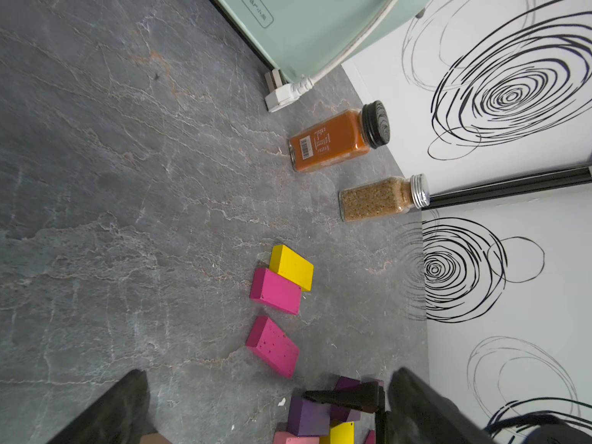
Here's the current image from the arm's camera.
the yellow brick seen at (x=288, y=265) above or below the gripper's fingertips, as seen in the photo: Above.
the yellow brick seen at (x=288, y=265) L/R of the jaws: Right.
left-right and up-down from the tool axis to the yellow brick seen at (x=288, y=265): 0.9 inches to the right, 2.4 inches down.
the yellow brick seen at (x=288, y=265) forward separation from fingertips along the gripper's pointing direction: 6.5 inches.
